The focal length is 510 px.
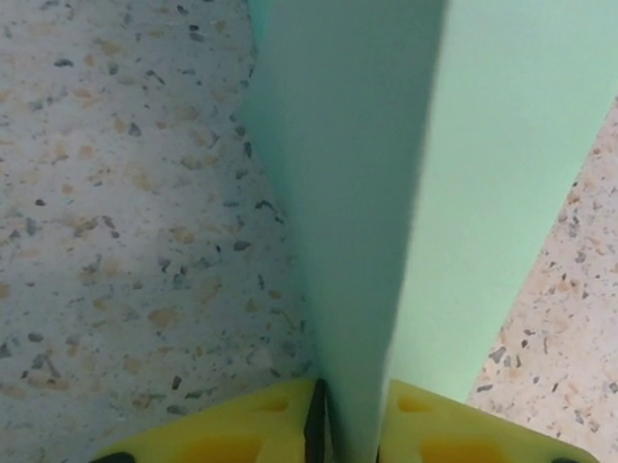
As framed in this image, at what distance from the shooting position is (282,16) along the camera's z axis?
8.2 centimetres

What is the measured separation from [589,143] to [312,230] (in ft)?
0.26

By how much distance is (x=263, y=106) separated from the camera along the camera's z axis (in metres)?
0.09

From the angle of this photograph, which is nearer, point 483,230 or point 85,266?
point 85,266

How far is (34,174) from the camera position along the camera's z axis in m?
0.09

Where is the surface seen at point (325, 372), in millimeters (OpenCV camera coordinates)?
(3, 26, 95)

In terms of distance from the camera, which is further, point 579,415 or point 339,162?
point 579,415

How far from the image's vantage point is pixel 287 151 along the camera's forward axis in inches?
3.49

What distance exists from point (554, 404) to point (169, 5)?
11.6 cm

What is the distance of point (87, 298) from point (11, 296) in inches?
0.46

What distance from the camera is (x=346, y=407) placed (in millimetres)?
86

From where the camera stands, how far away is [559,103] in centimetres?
12.1

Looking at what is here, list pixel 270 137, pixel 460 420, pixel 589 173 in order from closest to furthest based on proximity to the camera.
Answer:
1. pixel 460 420
2. pixel 270 137
3. pixel 589 173

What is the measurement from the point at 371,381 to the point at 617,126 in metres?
0.10

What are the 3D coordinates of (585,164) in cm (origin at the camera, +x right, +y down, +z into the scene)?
(6.7, -1.6, 11.9)

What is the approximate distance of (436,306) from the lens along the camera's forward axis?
4.18 inches

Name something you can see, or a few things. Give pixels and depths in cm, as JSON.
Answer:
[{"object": "bench", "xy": [75, 164], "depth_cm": 9.2}]

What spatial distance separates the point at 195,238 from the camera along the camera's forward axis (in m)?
0.10
